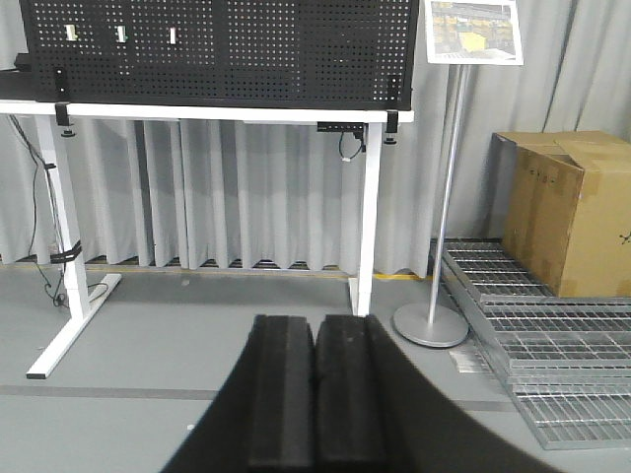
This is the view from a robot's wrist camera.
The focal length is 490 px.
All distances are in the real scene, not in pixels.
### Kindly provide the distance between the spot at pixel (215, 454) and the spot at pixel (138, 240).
224 centimetres

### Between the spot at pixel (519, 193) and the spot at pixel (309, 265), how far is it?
93 centimetres

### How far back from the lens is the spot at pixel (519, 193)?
192 centimetres

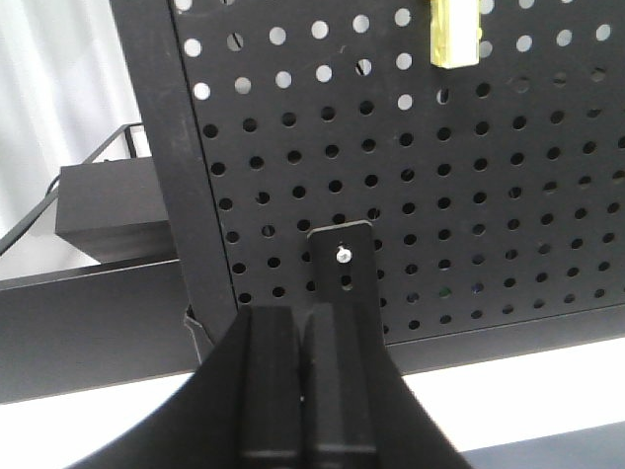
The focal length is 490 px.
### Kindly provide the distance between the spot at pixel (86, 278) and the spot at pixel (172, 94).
12 centimetres

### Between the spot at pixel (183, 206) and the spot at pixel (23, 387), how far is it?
16 centimetres

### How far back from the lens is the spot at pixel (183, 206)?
21 centimetres

